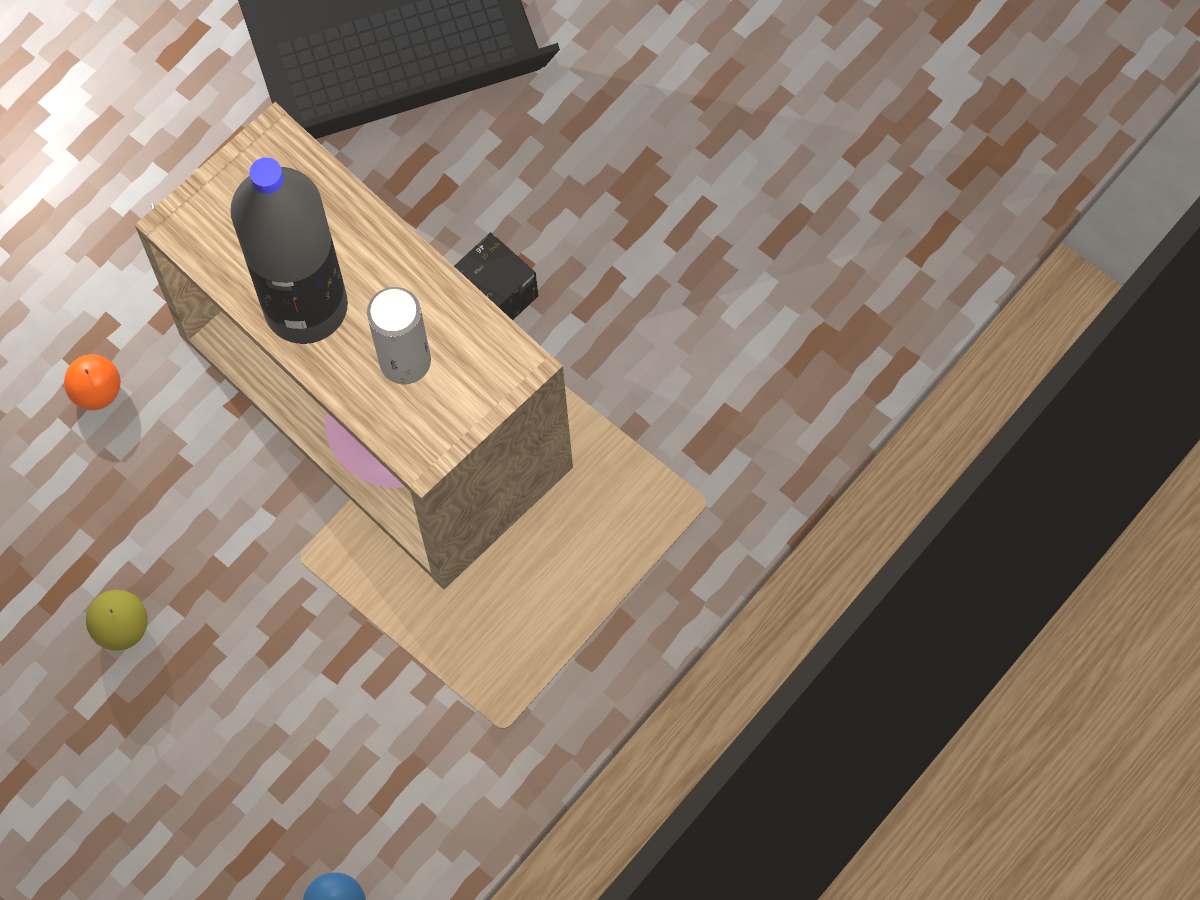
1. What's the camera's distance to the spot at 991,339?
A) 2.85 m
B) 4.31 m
B)
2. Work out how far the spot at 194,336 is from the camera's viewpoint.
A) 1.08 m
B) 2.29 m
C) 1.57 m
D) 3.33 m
D)
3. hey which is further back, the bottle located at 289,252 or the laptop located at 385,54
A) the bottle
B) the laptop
B)
